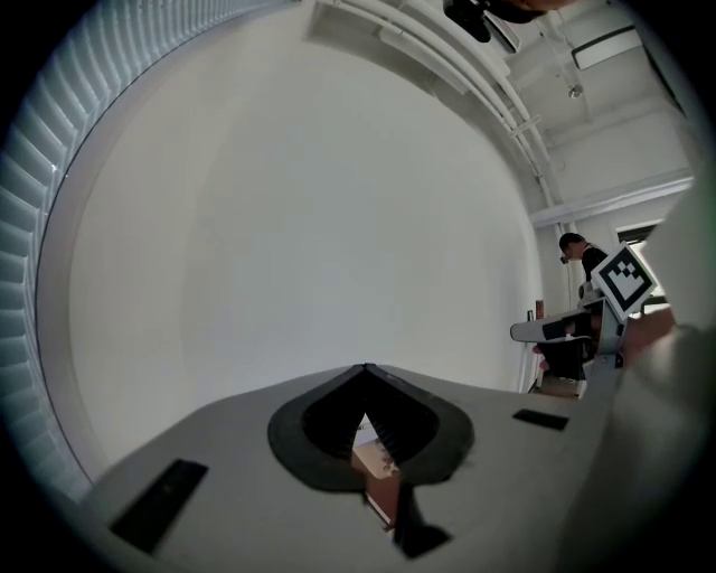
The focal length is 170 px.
Input: depth of the point at <342, 161>
(Unit: cm)
Output: 44.9
Input: Of the two, the point at <509, 203> and the point at <370, 319>, which one is farther back?
Output: point at <509, 203>
Input: From the camera, how far is the point at <298, 274>, in cm?
Output: 37.9
Input: Check whether the distance from the camera to the point at <354, 186> exceeds 29 cm. Yes or no?
Output: Yes.
Input: How far into the scene is the point at <204, 252>, counting from the camera, in cm?
Output: 28.9
